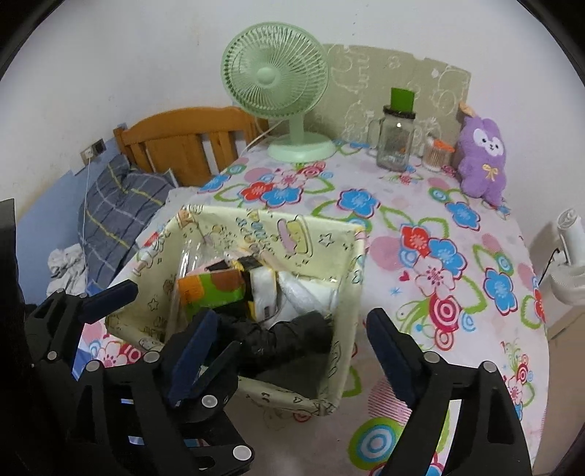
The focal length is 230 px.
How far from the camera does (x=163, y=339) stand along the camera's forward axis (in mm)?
204

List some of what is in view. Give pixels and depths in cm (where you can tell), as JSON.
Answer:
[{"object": "green desk fan", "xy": [274, 77], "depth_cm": 31.4}, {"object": "purple plush", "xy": [483, 157]}, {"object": "pale yellow cartoon-print fabric basket", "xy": [344, 293]}]

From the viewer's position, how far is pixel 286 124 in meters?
0.61

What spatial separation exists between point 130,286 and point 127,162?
1.21m

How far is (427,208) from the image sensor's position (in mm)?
355

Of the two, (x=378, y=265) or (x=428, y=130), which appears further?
(x=428, y=130)

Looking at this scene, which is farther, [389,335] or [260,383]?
[260,383]

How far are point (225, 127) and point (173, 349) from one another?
2.455ft

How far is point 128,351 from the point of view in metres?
0.21

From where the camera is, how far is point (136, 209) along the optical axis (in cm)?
73.9

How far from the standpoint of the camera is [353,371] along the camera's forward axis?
0.20m

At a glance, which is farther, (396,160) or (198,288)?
(396,160)

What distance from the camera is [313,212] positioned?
36.4 cm

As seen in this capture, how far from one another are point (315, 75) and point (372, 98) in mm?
236

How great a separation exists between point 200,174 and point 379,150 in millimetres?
732

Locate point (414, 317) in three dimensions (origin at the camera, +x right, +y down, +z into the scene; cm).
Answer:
(14.3, 7.7, 22.6)

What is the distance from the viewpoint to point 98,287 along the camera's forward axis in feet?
2.13

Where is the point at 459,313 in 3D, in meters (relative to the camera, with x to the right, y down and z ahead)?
(0.213, 0.078, 0.217)
